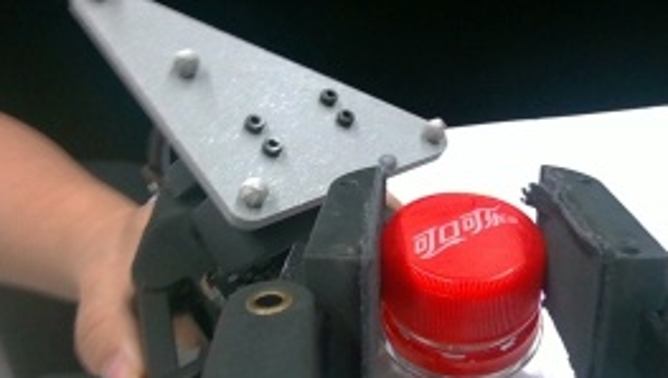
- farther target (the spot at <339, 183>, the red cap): The spot at <339, 183>.
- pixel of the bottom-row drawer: Bottom-row drawer not visible.
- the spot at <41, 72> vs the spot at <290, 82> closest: The spot at <290, 82>.
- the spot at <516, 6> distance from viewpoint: 107.0 cm.
